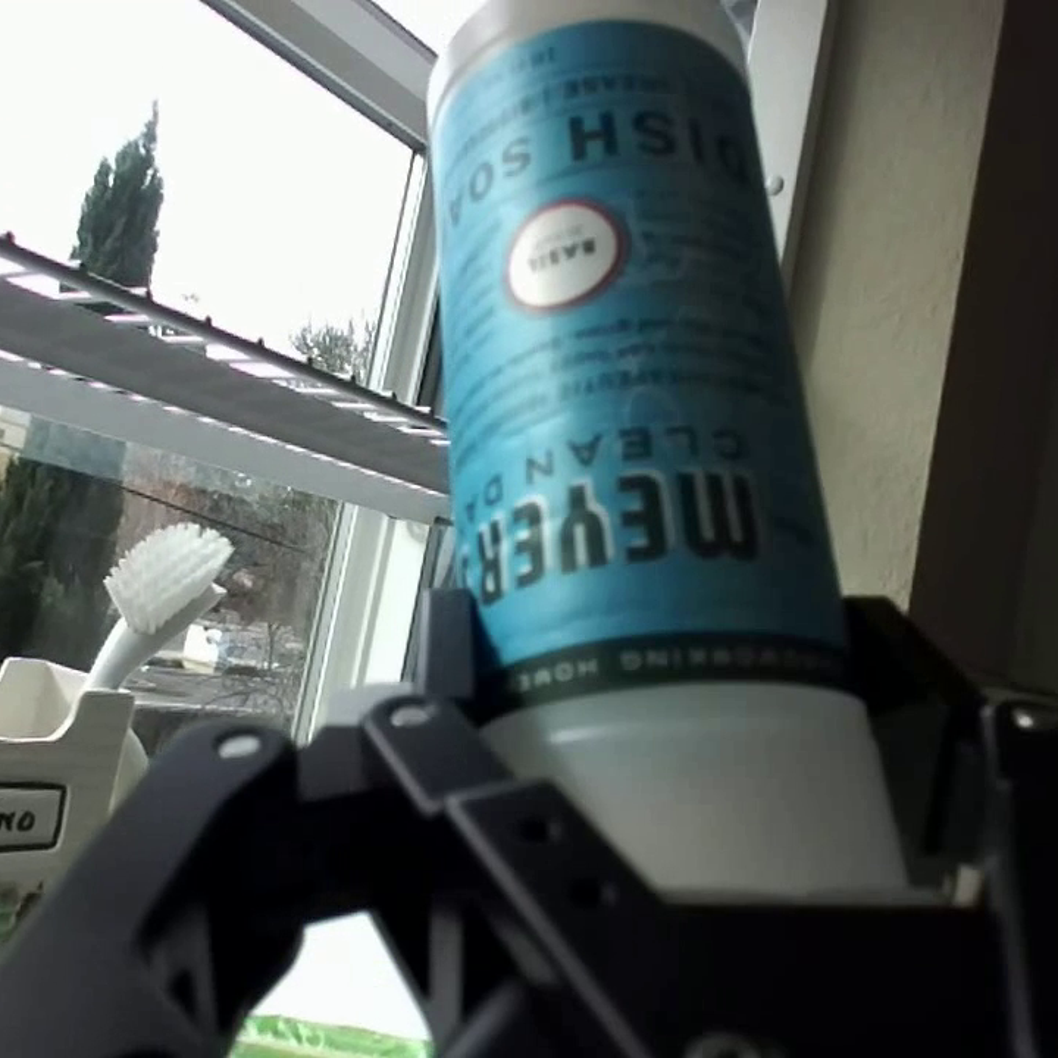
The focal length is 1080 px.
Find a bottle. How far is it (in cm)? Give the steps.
Position in the image: (637, 490)
Endpoints: (452, 491), (805, 421)
Size in the image = sqrt((805 - 452)**2 + (491 - 421)**2) = 360 px
True size ~ 5.2 cm
Depth = focal length * true size / size in the image = 1080 * 5.2 / 360 = 15.6 cm
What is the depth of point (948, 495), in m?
0.695
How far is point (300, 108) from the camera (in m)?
0.867
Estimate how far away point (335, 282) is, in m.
0.905
